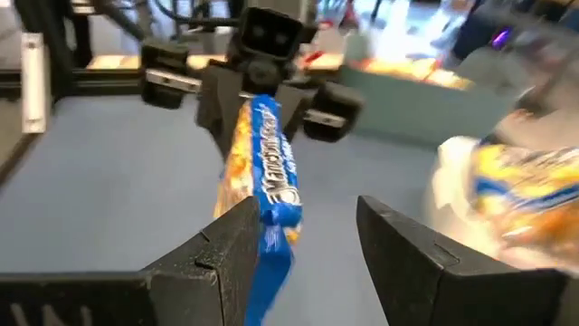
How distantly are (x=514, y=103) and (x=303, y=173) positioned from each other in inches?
12.30

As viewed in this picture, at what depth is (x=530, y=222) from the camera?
31.7cm

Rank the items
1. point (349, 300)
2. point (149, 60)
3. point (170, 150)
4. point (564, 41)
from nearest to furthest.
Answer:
point (149, 60) < point (349, 300) < point (170, 150) < point (564, 41)

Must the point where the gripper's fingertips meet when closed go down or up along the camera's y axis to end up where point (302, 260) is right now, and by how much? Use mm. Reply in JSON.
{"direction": "down", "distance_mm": 84}

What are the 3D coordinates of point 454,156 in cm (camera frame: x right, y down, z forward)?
(19.9, -0.6, 35.2)

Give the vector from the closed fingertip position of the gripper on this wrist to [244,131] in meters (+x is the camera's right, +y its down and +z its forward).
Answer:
(-0.033, -0.034, 0.046)

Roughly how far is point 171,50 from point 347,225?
0.839 feet

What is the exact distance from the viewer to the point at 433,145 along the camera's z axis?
482 millimetres

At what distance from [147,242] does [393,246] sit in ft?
0.948

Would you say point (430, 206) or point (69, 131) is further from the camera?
point (69, 131)

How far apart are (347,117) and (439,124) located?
0.257 meters

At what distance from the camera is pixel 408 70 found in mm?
490

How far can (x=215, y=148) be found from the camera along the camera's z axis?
1.402ft

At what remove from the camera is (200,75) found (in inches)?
9.33

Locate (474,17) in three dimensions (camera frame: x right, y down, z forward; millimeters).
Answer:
(1876, -1443, 2940)

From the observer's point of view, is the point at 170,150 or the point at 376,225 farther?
the point at 170,150

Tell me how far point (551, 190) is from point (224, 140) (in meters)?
0.356

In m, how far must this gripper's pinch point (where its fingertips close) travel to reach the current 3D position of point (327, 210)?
0.256

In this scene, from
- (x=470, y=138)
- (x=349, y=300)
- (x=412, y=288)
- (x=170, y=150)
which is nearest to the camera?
(x=412, y=288)

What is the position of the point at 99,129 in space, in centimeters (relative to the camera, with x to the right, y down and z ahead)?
(-27.9, -4.7, 43.3)

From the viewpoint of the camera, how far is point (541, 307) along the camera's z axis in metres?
0.038

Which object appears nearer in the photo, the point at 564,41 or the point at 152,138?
the point at 152,138

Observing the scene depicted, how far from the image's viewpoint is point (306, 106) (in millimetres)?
233

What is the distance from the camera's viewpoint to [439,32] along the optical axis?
3757mm

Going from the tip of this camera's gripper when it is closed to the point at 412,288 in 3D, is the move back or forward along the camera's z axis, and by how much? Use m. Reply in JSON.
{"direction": "back", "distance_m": 0.040}

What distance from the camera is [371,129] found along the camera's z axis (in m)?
0.486

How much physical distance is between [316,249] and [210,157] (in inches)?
7.69
